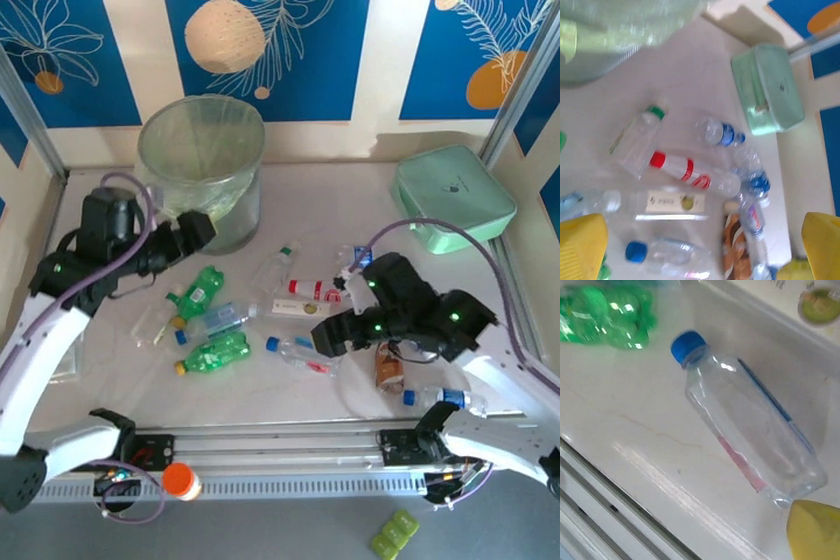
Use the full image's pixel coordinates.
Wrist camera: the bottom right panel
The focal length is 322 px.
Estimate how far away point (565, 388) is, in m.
0.384
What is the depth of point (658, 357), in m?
0.333
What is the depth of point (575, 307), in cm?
31.2
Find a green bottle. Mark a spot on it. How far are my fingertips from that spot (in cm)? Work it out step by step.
Where the fingertips would meet: at (659, 514), depth ≈ 9.4 cm
Green bottle: at (594, 314), depth ≈ 31.1 cm
Forward = object depth - fingertip depth = 31.1 - 9.4 = 21.7 cm
Right of the fingertips ≈ -5.9 cm
Down from the fingertips ≈ -11.6 cm
Total distance = sqrt(forward^2 + right^2 + down^2) = sqrt(21.7^2 + (-5.9)^2 + (-11.6)^2) = 25.3 cm
